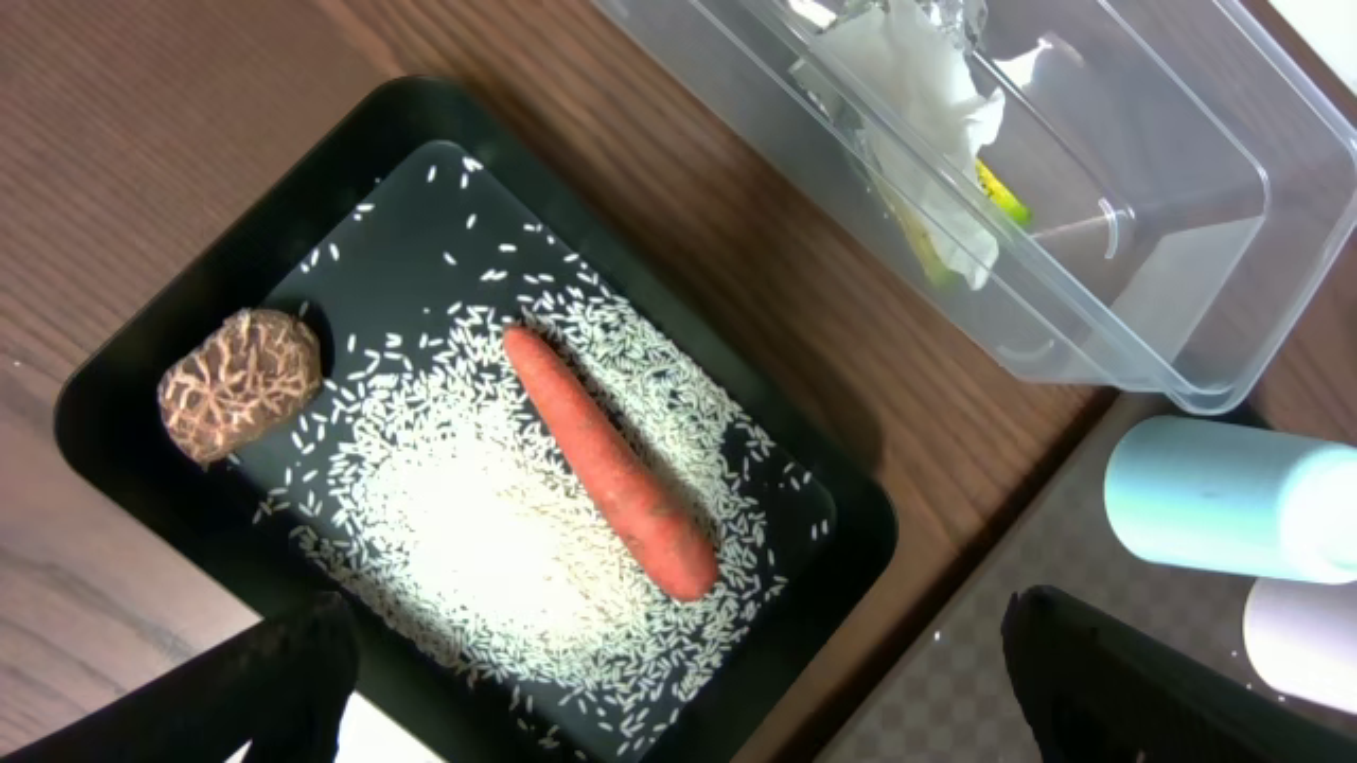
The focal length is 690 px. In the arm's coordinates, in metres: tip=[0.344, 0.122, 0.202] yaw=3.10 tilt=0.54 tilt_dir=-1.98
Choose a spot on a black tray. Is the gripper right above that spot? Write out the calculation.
Black tray: at (191, 505)
Going straight down, the gripper lands at: (579, 483)
Offset right in the picture ≈ -0.149 m
Offset up in the picture ≈ -0.009 m
Picture right, in the arm's axes = (cos(yaw), sin(yaw)) = (cos(3.10), sin(3.10)) = (-0.999, 0.042)
Picture up, in the arm's axes = (-sin(yaw), cos(yaw)) = (-0.042, -0.999)
Move = offset right × picture right + offset up × picture up = -0.149 × (-0.999, 0.042) + (-0.009) × (-0.042, -0.999) = (0.149, 0.003) m
Goal = tip + move = (0.344, 0.122) + (0.149, 0.003) = (0.493, 0.125) m
Length of the move = √(0.149² + 0.003²) = 0.149 m
Lined up (within 0.02 m)? 0.149 ≥ 0.02, so no
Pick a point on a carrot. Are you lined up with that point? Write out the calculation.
Carrot: at (647, 518)
Going straight down, the gripper lands at: (579, 483)
Offset right in the picture ≈ 0.027 m
Offset up in the picture ≈ -0.014 m
Picture right, in the arm's axes = (cos(yaw), sin(yaw)) = (cos(3.10), sin(3.10)) = (-0.999, 0.042)
Picture up, in the arm's axes = (-sin(yaw), cos(yaw)) = (-0.042, -0.999)
Move = offset right × picture right + offset up × picture up = 0.027 × (-0.999, 0.042) + (-0.014) × (-0.042, -0.999) = (-0.026, 0.015) m
Goal = tip + move = (0.344, 0.122) + (-0.026, 0.015) = (0.318, 0.137) m
Length of the move = √((-0.026)² + 0.015²) = 0.030 m
Lined up (within 0.02 m)? 0.030 ≥ 0.02, so no
